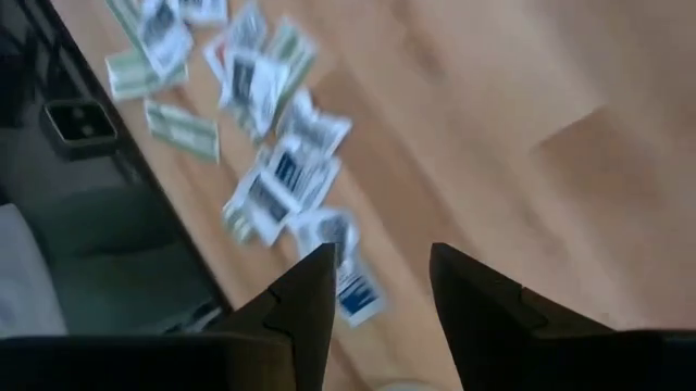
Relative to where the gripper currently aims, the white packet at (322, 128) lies 31 millimetres to the left and 18 millimetres up.
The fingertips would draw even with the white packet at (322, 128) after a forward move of 122 millimetres.
